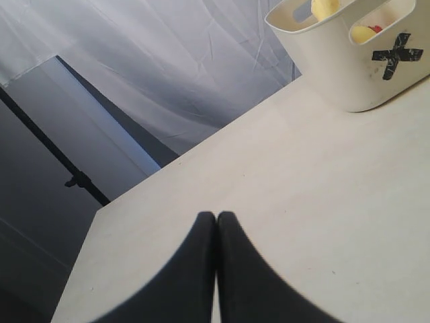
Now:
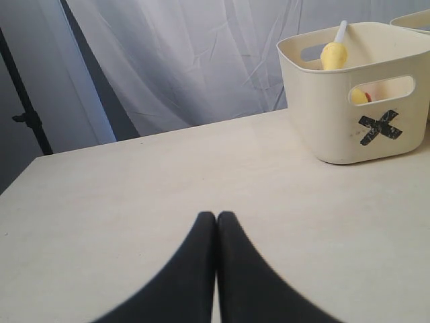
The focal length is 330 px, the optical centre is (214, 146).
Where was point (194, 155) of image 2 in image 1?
[229, 155]
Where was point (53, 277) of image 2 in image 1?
hidden
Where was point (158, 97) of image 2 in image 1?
[181, 114]
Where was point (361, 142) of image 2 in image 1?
[384, 77]
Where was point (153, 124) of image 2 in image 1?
[186, 140]
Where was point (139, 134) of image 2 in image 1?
[178, 155]
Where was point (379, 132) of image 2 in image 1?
[399, 60]
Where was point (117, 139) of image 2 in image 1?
[160, 167]
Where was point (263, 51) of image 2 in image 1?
[259, 30]
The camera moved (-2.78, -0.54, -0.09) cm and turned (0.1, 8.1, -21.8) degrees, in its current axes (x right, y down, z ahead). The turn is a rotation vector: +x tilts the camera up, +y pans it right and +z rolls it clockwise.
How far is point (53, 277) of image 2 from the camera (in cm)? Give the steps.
Match in image 1: hidden, so can't triangulate
Depth by eye ≈ 39.9 cm
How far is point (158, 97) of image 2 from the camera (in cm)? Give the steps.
Match in image 1: (181, 114)
Lens distortion: small
With the camera's turn undone = (181, 114) rotated by (-0.1, -8.1, 21.8) degrees = (149, 95)
Disparity in x = 149 − 158 = -9 px, too small to triangulate
Depth by eye ≈ 95.3 cm
